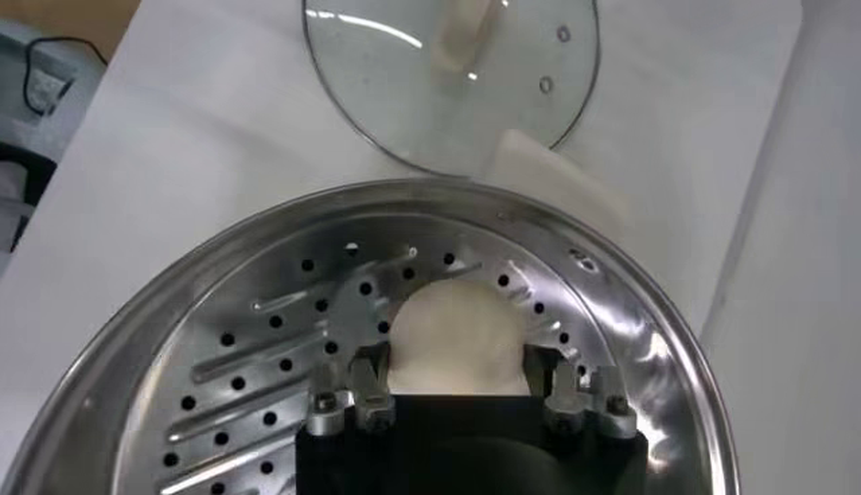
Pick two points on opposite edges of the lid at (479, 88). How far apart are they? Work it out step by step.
True size ~ 25.3 cm
Opposite edges: (326, 88), (591, 88)
Apparent size = 591 - 326 = 265 px
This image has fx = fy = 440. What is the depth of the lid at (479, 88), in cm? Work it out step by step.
Distance from the camera = focal length * true size / apparent size = 440 * 25.3 / 265 = 42.0 cm
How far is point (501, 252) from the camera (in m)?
0.256
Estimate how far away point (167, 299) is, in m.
0.160
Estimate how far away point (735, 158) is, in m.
0.472
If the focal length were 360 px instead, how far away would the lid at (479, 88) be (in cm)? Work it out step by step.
Distance from the camera = focal length * true size / apparent size = 360 * 25.3 / 265 = 34.4 cm
